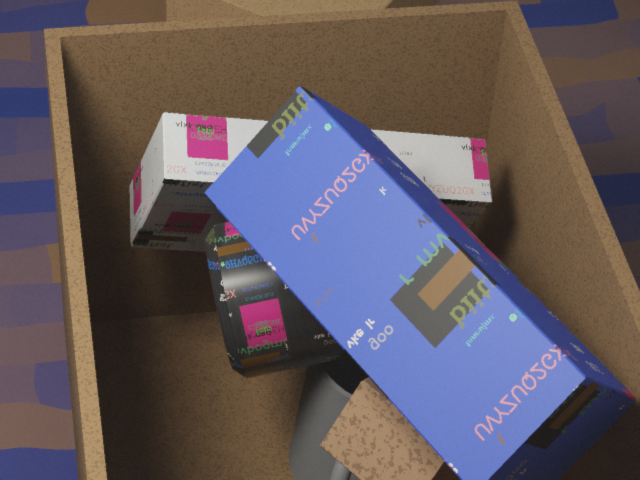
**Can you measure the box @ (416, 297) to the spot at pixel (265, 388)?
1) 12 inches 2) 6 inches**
1) 12 inches

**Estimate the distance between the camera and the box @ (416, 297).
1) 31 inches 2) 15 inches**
1) 31 inches

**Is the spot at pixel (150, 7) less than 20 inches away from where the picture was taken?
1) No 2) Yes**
1) No

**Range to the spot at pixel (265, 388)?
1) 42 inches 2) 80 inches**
1) 42 inches

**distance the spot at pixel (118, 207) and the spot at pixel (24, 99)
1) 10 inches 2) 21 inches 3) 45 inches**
1) 10 inches

